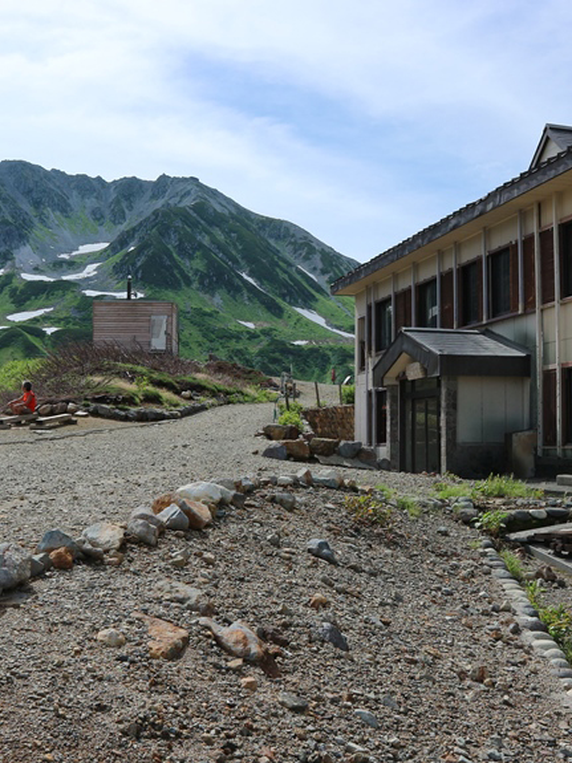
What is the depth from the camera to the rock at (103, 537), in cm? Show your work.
Opposite edges: (82, 537), (125, 537)
Physical span across the line of sight ≈ 33.7 cm
Span in the image = 125 - 82 = 43 px
Focal length ≈ 810 px
Depth = focal length · physical span / span in the image = 810 · 33.7 / 43 = 634.8 cm
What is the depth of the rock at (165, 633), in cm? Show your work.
Opposite edges: (134, 615), (189, 634)
Physical span across the line of sight ≈ 34.9 cm
Span in the image = √((189 - 134)² + (634 - 615)²) = 58 px
Depth = focal length · physical span / span in the image = 810 · 34.9 / 58 = 487.4 cm
